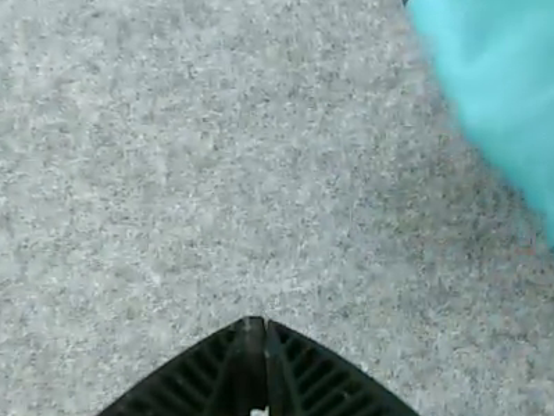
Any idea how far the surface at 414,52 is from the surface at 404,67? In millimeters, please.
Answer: 6 millimeters
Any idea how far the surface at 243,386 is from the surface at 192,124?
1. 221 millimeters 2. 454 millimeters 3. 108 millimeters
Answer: 3
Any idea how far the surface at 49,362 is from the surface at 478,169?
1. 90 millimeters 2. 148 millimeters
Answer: 2
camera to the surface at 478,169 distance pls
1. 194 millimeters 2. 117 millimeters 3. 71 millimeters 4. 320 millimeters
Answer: 1
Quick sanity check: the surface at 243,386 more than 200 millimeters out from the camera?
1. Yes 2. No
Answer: 2
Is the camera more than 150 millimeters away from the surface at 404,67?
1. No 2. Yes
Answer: 2
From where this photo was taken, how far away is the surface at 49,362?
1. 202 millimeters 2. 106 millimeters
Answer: 1
